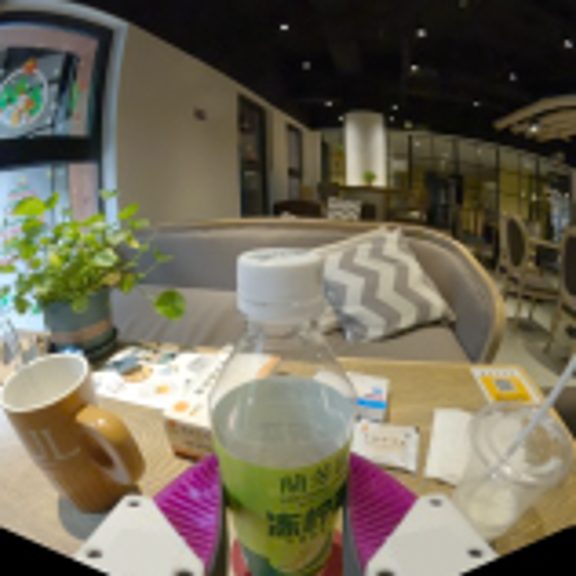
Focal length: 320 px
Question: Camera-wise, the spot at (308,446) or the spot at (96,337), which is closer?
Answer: The spot at (308,446) is closest.

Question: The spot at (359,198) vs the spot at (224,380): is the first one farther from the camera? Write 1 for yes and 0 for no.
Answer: 1

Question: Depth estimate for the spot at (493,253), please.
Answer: About 463.1 cm from the camera.

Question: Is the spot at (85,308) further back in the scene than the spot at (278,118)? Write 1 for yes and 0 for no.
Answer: 0

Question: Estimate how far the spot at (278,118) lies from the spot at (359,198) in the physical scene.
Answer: About 184.7 cm.

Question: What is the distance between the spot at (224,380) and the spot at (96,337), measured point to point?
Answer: About 47.8 cm.

